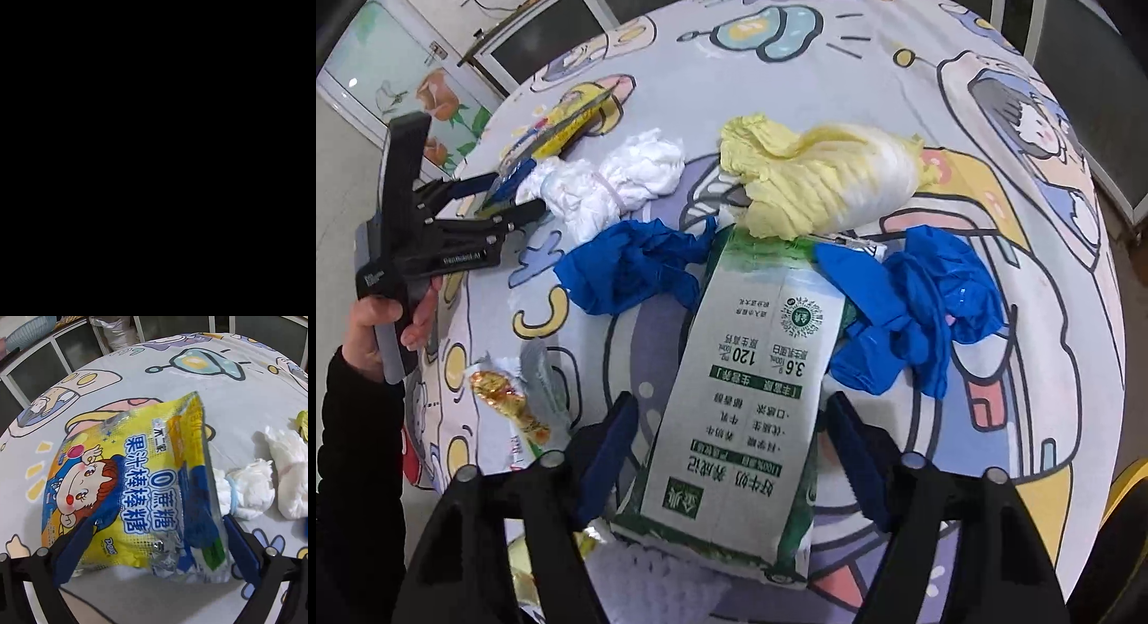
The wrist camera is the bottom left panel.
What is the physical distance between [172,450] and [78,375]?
1.138ft

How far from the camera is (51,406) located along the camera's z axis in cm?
26.4

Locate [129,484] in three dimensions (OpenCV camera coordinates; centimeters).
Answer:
(-1.9, 1.2, 12.6)

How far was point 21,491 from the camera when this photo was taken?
0.168 metres

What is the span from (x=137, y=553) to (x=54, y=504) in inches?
3.70

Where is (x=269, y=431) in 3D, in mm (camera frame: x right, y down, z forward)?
(115, -39, 130)

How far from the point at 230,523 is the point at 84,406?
25.5 centimetres

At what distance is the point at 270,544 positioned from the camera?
0.319 ft

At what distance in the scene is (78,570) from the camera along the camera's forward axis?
0.362 feet

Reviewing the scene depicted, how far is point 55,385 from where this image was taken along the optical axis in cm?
32.9

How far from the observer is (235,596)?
0.273 ft

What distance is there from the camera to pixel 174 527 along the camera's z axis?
9.7cm

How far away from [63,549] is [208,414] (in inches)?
7.45

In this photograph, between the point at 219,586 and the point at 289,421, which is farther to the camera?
the point at 289,421

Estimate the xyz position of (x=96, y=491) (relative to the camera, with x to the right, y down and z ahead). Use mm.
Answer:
(-48, 18, 130)

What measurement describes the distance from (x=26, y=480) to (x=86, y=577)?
6.10 inches

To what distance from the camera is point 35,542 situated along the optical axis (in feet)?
0.425

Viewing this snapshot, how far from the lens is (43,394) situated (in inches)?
12.71

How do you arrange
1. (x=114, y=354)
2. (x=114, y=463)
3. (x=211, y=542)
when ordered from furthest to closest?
(x=114, y=354) → (x=114, y=463) → (x=211, y=542)

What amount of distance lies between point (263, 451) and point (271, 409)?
0.084 m

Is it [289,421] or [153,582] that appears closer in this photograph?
[153,582]

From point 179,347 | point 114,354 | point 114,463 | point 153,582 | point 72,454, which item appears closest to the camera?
point 153,582
